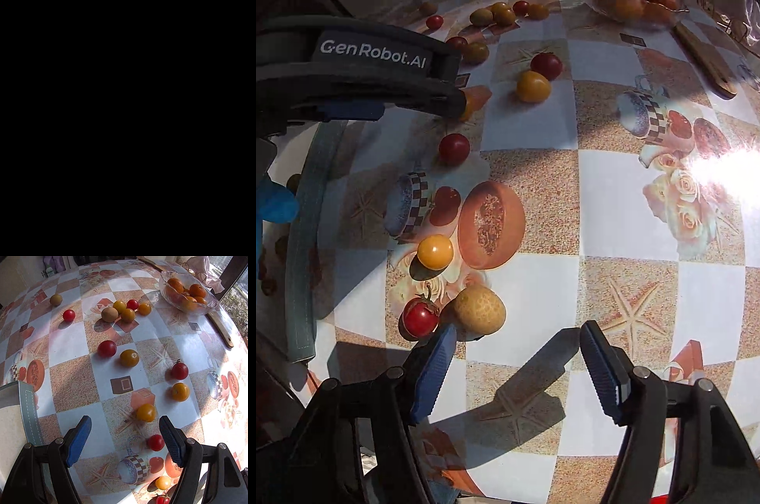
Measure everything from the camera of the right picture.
[INFO] sensor-to-yellow tomato at (435, 252) distance: 13.0 cm
[INFO] point-to-point distance the red tomato at (420, 317)–the yellow tomato at (435, 252): 3.7 cm
[INFO] more distant of the point at (605, 346) / the point at (548, 108): the point at (548, 108)
[INFO] viewer distance to the point at (721, 266): 10.7 cm
[INFO] the point at (439, 313) to the tan fruit at (479, 309) dist: 3.5 cm
[INFO] the tan fruit at (479, 309) z-depth: 11.3 cm
[INFO] sensor-to-red tomato at (420, 317) distance: 12.4 cm
[INFO] far object the point at (360, 357) vs the point at (480, 422): the point at (360, 357)
